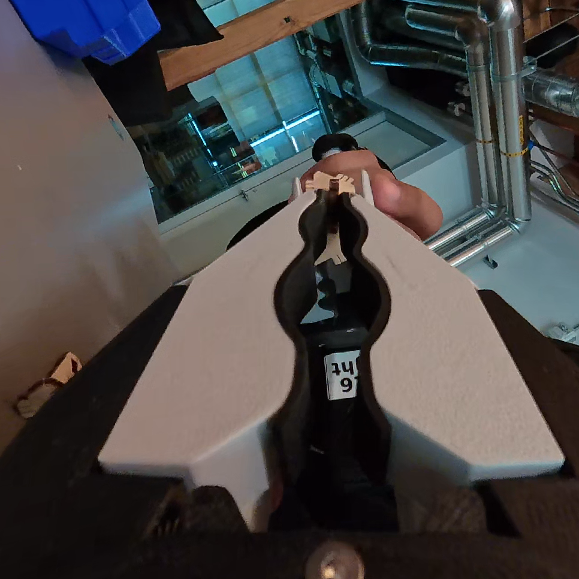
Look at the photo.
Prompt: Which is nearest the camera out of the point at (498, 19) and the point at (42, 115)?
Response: The point at (42, 115)

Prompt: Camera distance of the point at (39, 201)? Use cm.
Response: 23.3 centimeters

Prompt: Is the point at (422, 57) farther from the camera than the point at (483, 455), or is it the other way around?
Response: The point at (422, 57)

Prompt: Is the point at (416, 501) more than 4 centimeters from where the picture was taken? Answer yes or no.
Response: Yes

